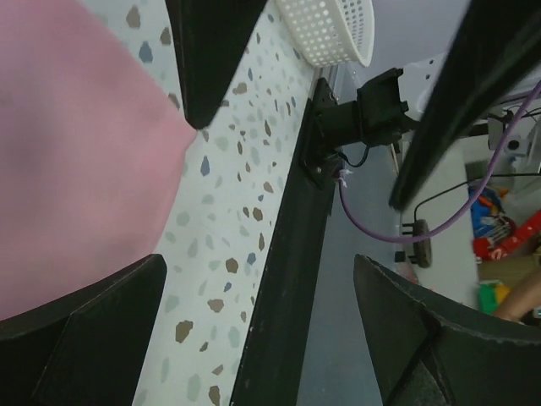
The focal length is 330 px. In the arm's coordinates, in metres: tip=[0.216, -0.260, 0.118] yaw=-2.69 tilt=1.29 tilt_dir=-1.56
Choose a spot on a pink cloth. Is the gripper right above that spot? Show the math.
Pink cloth: pixel (95, 141)
Spot straight below the gripper: (108, 264)
Gap right in the image ≈ -0.018 m
Gap up in the image ≈ 0.079 m
Image right, in the arm's axes = (cos(yaw), sin(yaw)) = (cos(-2.69), sin(-2.69)) = (-0.900, -0.436)
Image up, in the arm's axes = (-sin(yaw), cos(yaw)) = (0.436, -0.900)
Move = gap right × image right + gap up × image up = -0.018 × (-0.900, -0.436) + 0.079 × (0.436, -0.900) = (0.051, -0.063) m
New position = tip + move = (0.216, -0.260) + (0.051, -0.063) = (0.267, -0.323) m
Length of the move = √(0.051² + (-0.063)²) = 0.081 m
Lined up (within 0.02 m)? 0.081 ≥ 0.02, so no
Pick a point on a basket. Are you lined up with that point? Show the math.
Basket: pixel (331, 30)
Spot straight below the gripper: (108, 264)
Gap right in the image ≈ 0.249 m
Gap up in the image ≈ 0.327 m
Image right, in the arm's axes = (cos(yaw), sin(yaw)) = (cos(-2.69), sin(-2.69)) = (-0.900, -0.436)
Image up, in the arm's axes = (-sin(yaw), cos(yaw)) = (0.436, -0.900)
Move = gap right × image right + gap up × image up = 0.249 × (-0.900, -0.436) + 0.327 × (0.436, -0.900) = (-0.082, -0.403) m
New position = tip + move = (0.216, -0.260) + (-0.082, -0.403) = (0.134, -0.663) m
Length of the move = √((-0.082)² + (-0.403)²) = 0.411 m
Lined up (within 0.02 m)? 0.411 ≥ 0.02, so no
